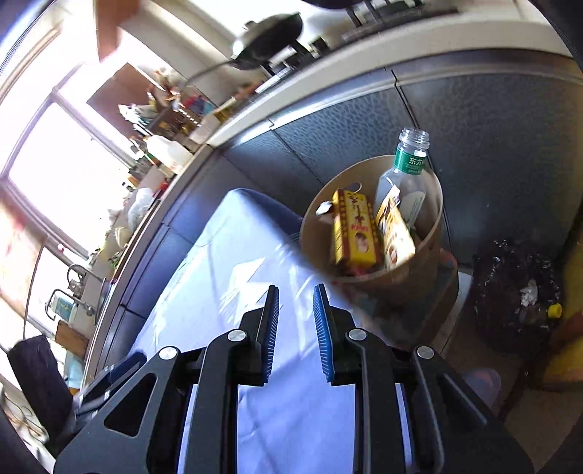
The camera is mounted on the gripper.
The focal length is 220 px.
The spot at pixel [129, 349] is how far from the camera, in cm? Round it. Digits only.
68
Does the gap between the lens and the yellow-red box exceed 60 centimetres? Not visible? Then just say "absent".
Nope
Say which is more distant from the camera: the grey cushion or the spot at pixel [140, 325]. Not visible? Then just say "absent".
absent
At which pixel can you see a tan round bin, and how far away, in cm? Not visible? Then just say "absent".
[433, 252], 23 centimetres
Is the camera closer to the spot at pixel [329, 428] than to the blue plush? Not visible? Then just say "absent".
absent
